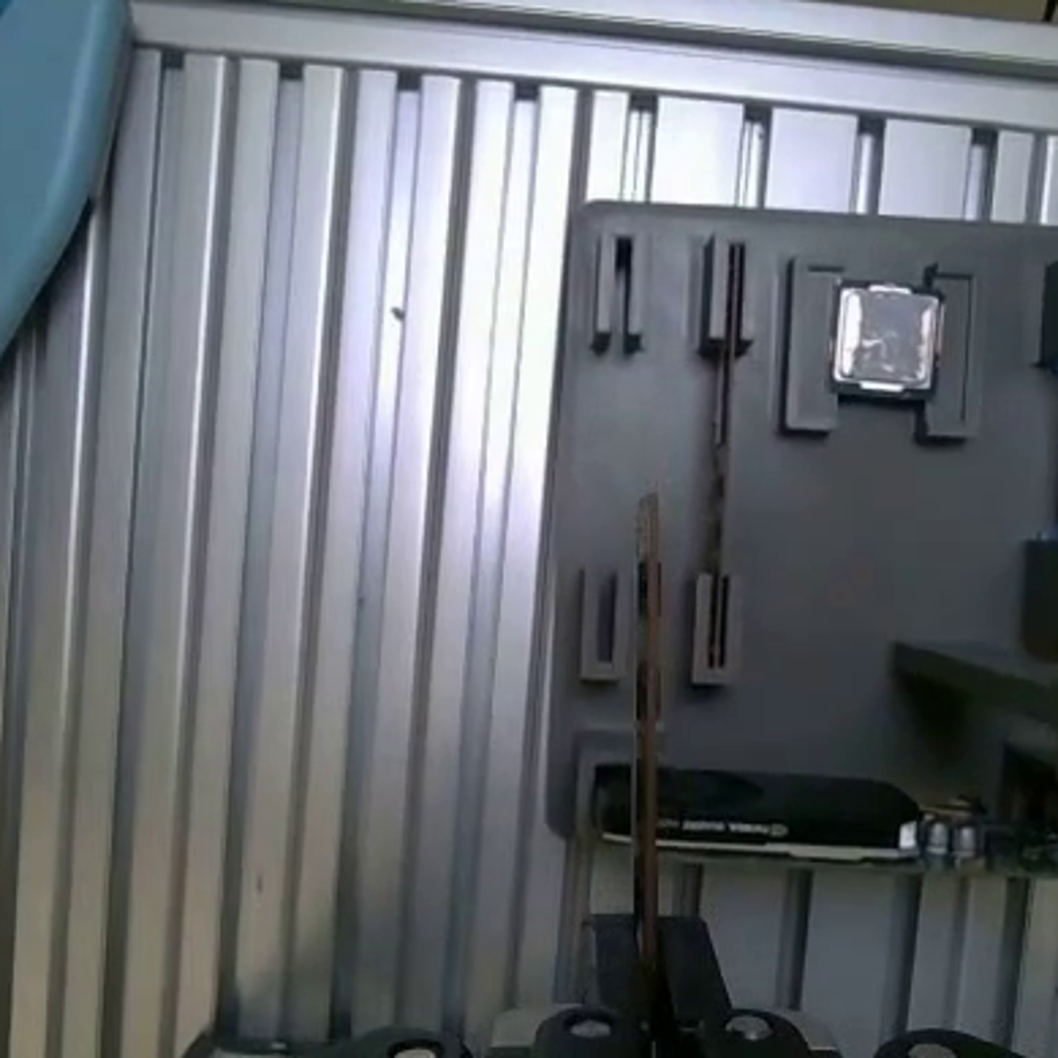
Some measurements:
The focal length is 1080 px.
What distance is the small square silver processor chip from the camera at?
Answer:
Around 34.8 cm
For a 8 cm opening, is the small square silver processor chip narrow enough?
Answer:
Yes
